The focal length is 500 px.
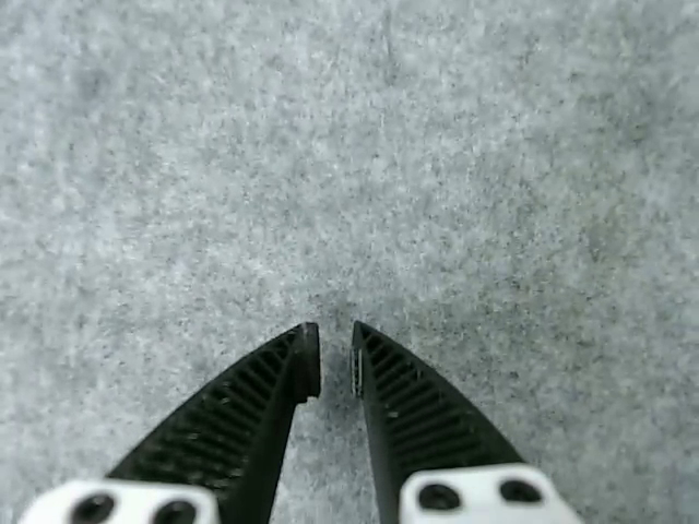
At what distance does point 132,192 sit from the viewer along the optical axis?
0.138 meters

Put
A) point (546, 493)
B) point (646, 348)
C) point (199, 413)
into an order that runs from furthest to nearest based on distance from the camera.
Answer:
point (646, 348) → point (199, 413) → point (546, 493)

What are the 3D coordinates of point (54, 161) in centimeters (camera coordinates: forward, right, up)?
(14.1, -8.0, 2.7)

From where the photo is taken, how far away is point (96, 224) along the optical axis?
0.454 ft

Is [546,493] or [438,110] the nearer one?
[546,493]

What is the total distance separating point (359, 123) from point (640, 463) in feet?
0.359

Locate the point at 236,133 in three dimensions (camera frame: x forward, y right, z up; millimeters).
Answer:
(137, -28, 34)

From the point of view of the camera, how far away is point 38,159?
0.142m

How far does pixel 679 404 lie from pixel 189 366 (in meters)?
0.123

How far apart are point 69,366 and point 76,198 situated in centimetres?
4.6

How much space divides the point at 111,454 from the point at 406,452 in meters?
0.091

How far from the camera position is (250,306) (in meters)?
0.132

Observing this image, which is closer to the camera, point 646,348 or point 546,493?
point 546,493

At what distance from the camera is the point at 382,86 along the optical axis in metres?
0.134

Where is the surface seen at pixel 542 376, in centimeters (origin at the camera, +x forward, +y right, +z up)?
(12.4, 5.1, -3.0)

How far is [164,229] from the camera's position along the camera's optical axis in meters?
0.136

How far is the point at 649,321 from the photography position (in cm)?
12.2

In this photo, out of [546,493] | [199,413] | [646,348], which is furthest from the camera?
[646,348]

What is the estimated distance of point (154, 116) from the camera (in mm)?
139

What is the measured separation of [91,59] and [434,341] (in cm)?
12.4

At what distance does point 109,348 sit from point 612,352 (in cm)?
13.0

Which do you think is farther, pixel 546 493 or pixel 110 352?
pixel 110 352

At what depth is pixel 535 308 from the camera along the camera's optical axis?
0.411 feet
